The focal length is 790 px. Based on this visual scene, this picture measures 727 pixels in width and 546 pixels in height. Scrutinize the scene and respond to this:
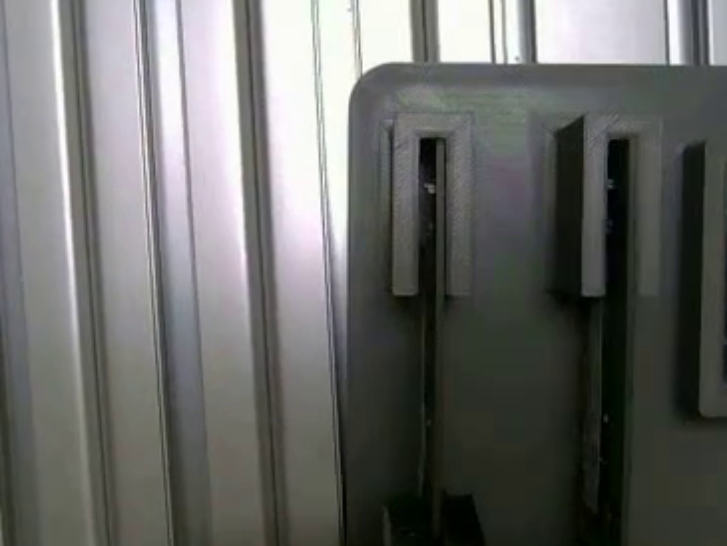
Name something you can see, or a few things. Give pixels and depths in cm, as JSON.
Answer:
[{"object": "grey holder plate", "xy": [528, 463], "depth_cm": 17.5}, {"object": "ram stick", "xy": [429, 385], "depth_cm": 17.2}]

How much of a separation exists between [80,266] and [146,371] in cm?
2.9

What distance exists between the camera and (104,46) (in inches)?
7.12

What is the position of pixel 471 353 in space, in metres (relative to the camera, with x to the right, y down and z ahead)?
(0.024, 0.018, 0.174)

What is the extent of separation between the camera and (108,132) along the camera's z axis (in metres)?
0.181

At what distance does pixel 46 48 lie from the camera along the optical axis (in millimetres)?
180

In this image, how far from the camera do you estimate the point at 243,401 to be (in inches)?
7.11

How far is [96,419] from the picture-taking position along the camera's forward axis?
18.2cm

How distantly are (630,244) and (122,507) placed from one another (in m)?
0.127

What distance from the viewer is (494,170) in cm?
17.4

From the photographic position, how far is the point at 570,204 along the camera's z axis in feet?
0.527

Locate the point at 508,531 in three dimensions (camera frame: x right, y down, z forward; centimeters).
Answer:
(3.3, 5.8, 17.4)

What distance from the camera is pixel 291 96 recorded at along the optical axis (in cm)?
18.0

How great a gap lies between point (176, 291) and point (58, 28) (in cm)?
6.6

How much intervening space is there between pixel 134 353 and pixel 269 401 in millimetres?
33
